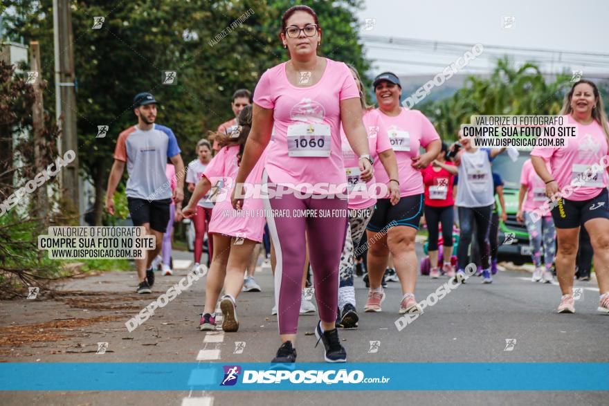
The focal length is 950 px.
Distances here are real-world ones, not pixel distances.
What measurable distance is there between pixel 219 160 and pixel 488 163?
6571 mm

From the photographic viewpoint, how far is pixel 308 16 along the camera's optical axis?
5.66m

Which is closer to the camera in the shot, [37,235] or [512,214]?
[37,235]

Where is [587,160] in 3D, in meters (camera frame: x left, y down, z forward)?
(-2.53, -0.38, 8.48)

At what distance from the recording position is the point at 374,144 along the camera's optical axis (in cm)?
793

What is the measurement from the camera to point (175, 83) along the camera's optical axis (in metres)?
22.2

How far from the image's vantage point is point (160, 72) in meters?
24.3

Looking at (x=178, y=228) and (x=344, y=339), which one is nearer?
(x=344, y=339)

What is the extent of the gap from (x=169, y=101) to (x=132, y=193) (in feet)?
46.0

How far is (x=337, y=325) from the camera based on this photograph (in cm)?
763

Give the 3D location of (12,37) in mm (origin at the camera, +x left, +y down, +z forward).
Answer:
(6967, -3958, 22609)

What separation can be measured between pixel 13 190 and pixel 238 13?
17129 mm

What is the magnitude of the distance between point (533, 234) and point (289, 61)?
9.66m

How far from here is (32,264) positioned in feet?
32.3

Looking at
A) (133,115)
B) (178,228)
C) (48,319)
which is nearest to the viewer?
(48,319)

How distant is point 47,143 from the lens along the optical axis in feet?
36.2

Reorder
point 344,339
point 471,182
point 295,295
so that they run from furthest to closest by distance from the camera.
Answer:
point 471,182 → point 344,339 → point 295,295

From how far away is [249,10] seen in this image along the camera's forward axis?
24.9 m

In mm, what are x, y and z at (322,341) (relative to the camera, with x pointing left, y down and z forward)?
(-116, 907, 6219)

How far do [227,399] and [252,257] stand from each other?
6.87 metres

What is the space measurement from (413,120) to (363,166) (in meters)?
3.39

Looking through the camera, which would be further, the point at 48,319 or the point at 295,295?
the point at 48,319

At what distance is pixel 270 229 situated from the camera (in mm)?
5688
